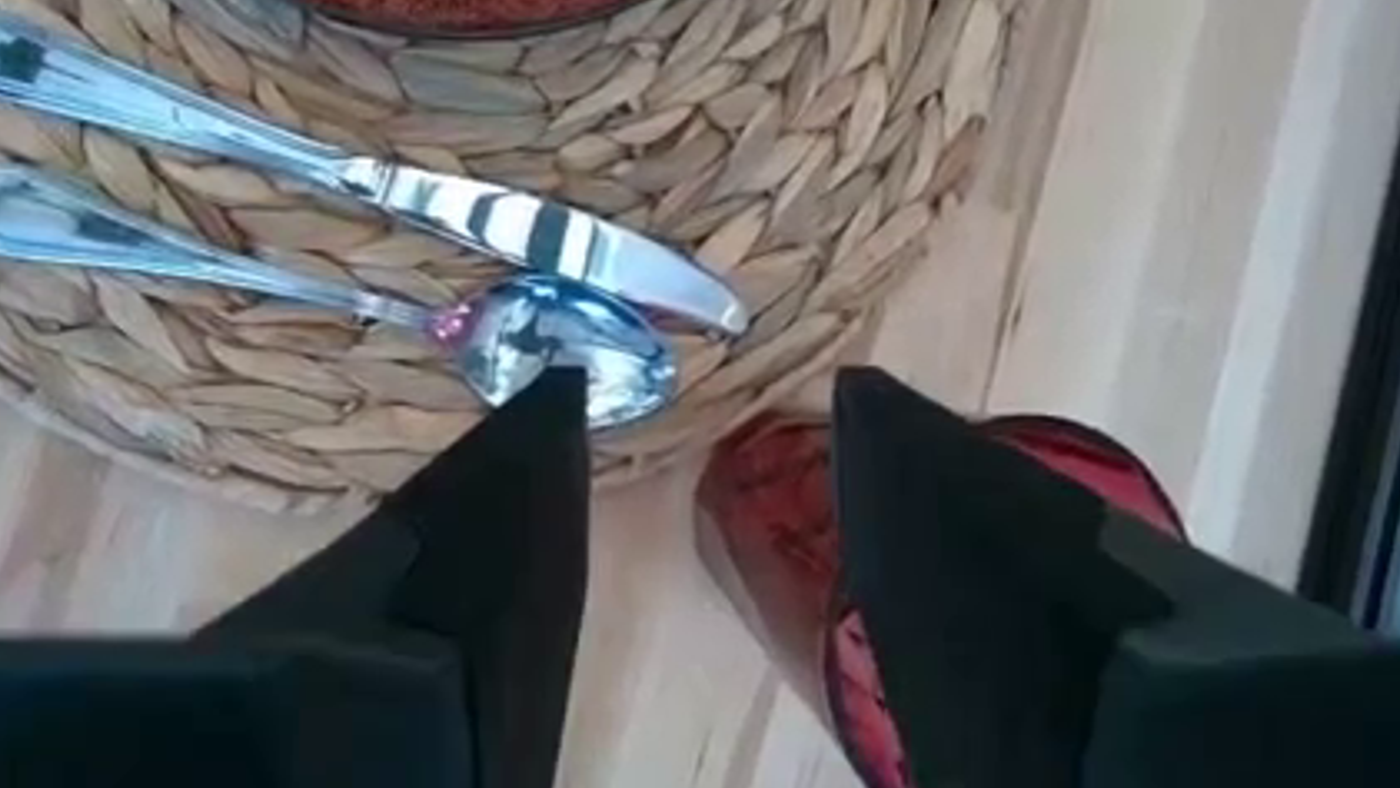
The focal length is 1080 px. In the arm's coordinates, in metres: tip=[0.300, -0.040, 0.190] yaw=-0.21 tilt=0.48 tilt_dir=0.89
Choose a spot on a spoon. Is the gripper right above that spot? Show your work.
Spoon: pixel (533, 324)
Where the gripper would land: (495, 354)
Gap right in the picture ≈ 0.006 m
Gap up in the picture ≈ 0.009 m
Picture right, in the arm's axes = (cos(yaw), sin(yaw)) = (cos(-0.21), sin(-0.21)) = (0.978, -0.208)
Picture up, in the arm's axes = (-sin(yaw), cos(yaw)) = (0.208, 0.978)
Move = gap right · picture right + gap up · picture up = 0.006 · (0.978, -0.208) + 0.009 · (0.208, 0.978) = (0.008, 0.008) m
New position = tip + move = (0.300, -0.040) + (0.008, 0.008) = (0.308, -0.032) m
Distance to move = √(0.008² + 0.008²) = 0.011 m
Lined up (within 0.02 m)? 0.011 < 0.02, so yes
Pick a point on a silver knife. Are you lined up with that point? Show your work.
Silver knife: pixel (1, 54)
Where the gripper would land: (495, 354)
Gap right in the picture ≈ -0.122 m
Gap up in the picture ≈ 0.073 m
Picture right, in the arm's axes = (cos(yaw), sin(yaw)) = (cos(-0.21), sin(-0.21)) = (0.978, -0.208)
Picture up, in the arm's axes = (-sin(yaw), cos(yaw)) = (0.208, 0.978)
Move = gap right · picture right + gap up · picture up = -0.122 · (0.978, -0.208) + 0.073 · (0.208, 0.978) = (-0.104, 0.097) m
New position = tip + move = (0.300, -0.040) + (-0.104, 0.097) = (0.196, 0.057) m
Distance to move = √((-0.104)² + 0.097²) = 0.142 m
Lined up (within 0.02 m)? 0.142 ≥ 0.02, so no
